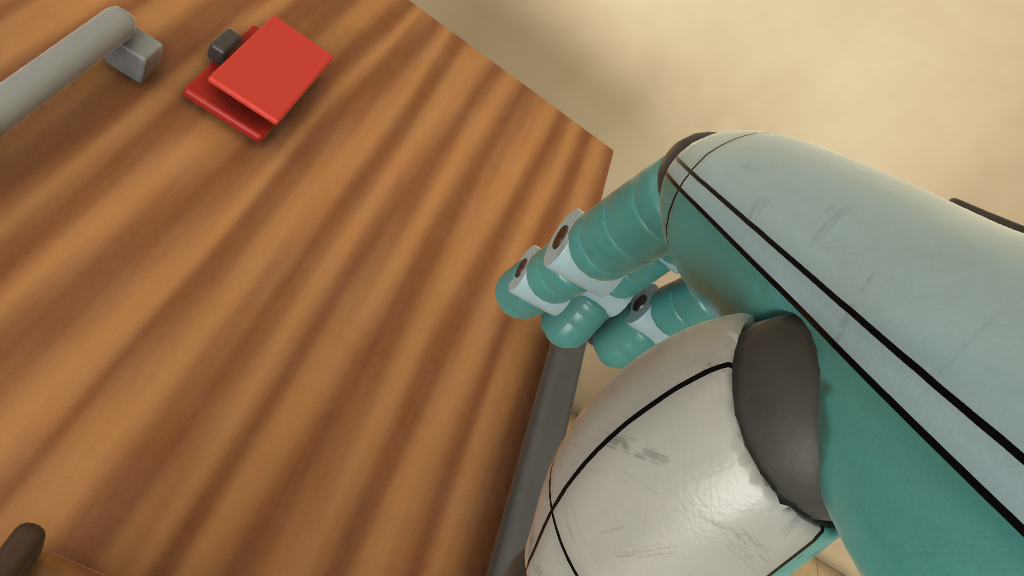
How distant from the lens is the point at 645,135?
1.008 metres

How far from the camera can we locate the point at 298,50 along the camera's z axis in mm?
478

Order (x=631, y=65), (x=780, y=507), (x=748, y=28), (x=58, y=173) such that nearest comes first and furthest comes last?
(x=780, y=507) → (x=58, y=173) → (x=748, y=28) → (x=631, y=65)

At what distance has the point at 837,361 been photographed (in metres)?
0.077

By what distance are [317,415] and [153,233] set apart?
13.7 cm

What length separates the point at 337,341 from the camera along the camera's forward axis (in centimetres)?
41.6

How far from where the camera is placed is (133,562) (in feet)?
1.012

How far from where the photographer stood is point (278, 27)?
479mm

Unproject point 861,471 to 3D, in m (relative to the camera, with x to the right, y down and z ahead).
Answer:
(0.035, 0.019, 0.070)

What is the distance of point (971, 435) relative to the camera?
0.061m

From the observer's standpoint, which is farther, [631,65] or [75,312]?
[631,65]

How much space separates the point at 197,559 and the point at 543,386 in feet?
0.711

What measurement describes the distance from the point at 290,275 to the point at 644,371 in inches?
14.17

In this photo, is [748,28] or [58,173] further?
[748,28]

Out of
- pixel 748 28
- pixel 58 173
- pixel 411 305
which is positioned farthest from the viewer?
pixel 748 28

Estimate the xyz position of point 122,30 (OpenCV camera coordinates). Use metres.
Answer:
(-0.224, -0.148, 0.400)

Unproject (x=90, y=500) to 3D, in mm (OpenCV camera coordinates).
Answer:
(-189, 95, 311)

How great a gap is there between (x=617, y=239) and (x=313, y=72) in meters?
0.375

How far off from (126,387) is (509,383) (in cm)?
22.8

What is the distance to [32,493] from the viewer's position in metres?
0.301

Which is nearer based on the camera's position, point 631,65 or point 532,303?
point 532,303

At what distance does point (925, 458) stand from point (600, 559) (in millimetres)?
46

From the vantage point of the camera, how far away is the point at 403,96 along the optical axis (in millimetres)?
554
